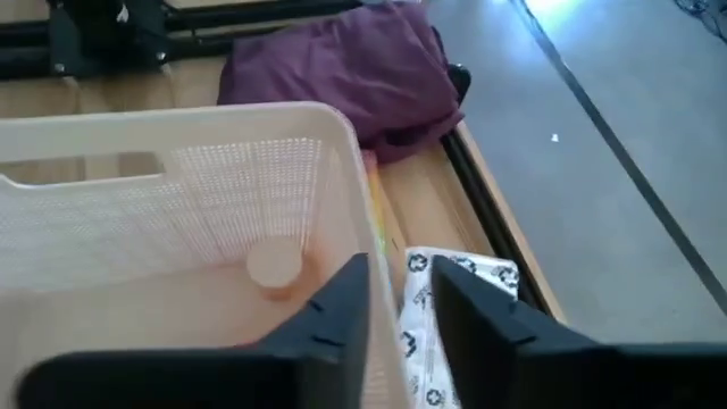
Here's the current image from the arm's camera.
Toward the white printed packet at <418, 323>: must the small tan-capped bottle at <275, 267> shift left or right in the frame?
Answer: right
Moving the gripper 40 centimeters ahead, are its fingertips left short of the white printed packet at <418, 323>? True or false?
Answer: False.
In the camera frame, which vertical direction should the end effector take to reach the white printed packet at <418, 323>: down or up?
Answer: down
